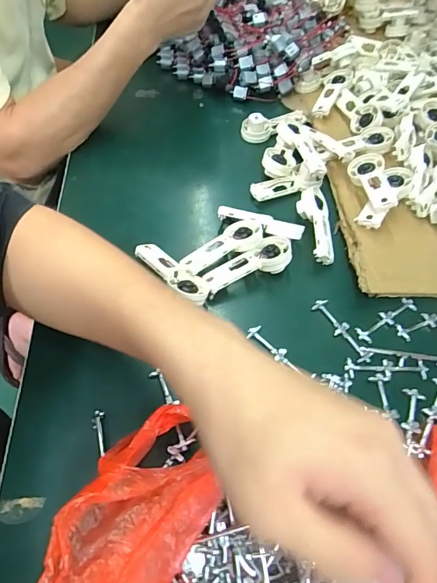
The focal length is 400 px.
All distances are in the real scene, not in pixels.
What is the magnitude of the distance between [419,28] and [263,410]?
0.775m

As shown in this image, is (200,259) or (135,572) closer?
(135,572)

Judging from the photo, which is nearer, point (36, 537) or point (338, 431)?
point (338, 431)

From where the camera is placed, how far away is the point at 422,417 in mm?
335

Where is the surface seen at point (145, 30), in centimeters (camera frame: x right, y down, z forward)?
(-8.9, -31.8, 49.1)

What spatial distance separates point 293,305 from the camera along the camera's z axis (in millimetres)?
393

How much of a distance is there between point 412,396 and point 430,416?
0.066 ft

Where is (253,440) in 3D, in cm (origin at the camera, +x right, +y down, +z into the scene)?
(1.5, 6.3, 17.0)

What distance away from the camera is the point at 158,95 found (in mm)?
618

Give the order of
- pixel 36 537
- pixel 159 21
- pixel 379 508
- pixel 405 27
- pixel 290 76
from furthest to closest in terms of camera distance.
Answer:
pixel 405 27
pixel 290 76
pixel 159 21
pixel 36 537
pixel 379 508

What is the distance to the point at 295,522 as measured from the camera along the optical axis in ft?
0.527

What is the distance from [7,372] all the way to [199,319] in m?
1.003

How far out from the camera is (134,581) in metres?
0.216

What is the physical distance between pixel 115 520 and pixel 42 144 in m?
0.421

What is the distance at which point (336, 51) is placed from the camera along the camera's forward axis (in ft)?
1.914

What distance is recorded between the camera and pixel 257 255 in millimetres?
399

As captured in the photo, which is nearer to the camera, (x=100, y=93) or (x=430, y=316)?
(x=430, y=316)

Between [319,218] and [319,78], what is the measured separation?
11.79 inches

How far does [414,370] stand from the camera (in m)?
0.357

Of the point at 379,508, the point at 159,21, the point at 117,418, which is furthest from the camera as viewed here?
the point at 159,21

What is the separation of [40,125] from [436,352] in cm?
48.8

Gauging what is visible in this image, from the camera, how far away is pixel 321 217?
0.432 meters

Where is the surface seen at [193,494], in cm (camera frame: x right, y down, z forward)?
(-1.5, 12.4, 24.7)
